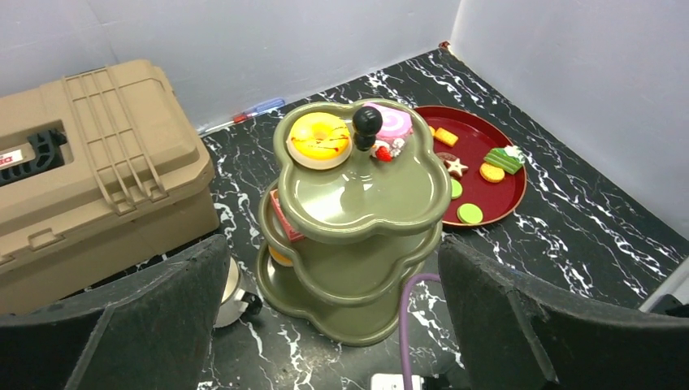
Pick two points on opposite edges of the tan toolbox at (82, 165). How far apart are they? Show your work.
True span ≈ 27.6 cm
Endpoints: (56, 81), (116, 272)
Apparent span = √((116 − 56)² + (272 − 81)²) = 200 px
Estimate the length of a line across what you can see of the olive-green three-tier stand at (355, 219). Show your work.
True span ≈ 23.9 cm
Endpoints: (262, 200), (440, 237)
Apparent span = √((440 − 262)² + (237 − 200)²) = 182 px
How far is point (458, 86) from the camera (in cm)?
86.3
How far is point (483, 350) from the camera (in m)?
0.103
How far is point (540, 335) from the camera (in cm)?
7.5
